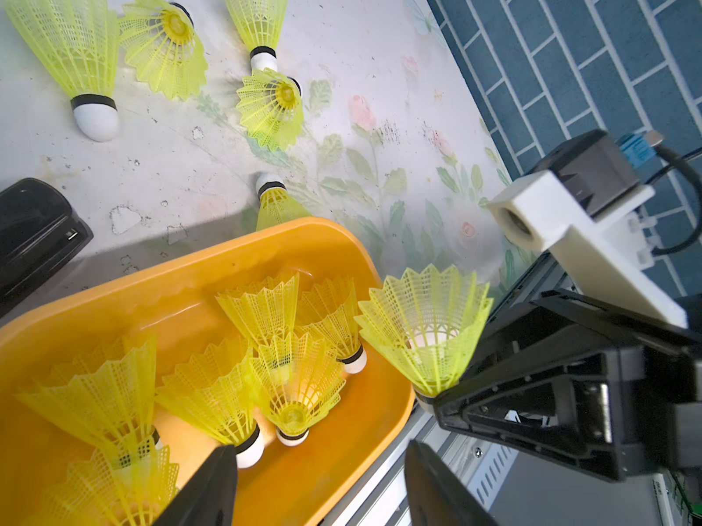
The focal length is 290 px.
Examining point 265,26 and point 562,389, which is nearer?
point 562,389

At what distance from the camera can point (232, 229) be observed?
250mm

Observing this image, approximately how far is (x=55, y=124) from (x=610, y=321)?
36.2cm

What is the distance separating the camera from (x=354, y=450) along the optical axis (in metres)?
0.217

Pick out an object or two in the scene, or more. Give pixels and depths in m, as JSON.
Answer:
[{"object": "skirt", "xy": [423, 319], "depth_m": 0.163}]

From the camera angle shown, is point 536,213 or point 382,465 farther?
point 382,465

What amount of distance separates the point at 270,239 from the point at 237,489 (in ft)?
0.545

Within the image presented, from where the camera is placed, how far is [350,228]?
1.081 ft

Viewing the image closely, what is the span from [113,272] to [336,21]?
0.413 m

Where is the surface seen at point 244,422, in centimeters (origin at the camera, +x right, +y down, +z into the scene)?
(-7.3, 10.2, 18.9)

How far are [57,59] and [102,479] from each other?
0.792 ft

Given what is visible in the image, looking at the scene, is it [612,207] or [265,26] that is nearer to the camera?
[612,207]

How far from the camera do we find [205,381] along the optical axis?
0.193 meters

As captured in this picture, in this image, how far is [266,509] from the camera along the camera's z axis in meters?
0.177

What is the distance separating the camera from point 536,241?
0.151 metres

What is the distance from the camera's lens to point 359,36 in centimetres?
43.9

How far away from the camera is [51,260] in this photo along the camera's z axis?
0.165 m

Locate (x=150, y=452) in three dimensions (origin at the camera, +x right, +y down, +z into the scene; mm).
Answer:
(-110, 97, 145)
